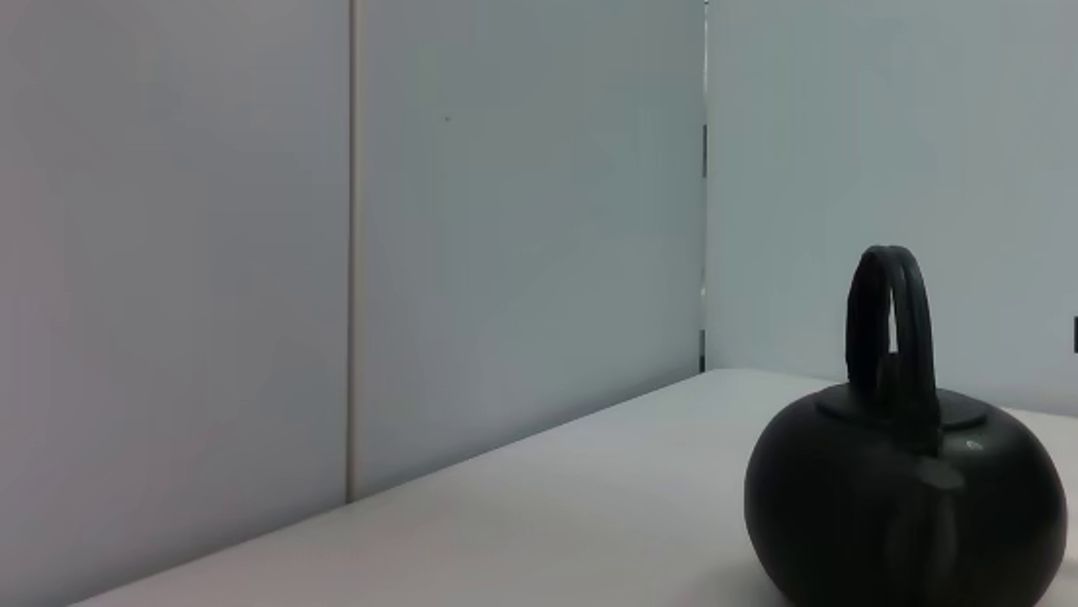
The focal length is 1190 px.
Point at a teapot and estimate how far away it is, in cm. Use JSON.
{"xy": [903, 512], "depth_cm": 43.6}
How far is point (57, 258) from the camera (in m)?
0.52
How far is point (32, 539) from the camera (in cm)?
51.0
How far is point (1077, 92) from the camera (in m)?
0.85
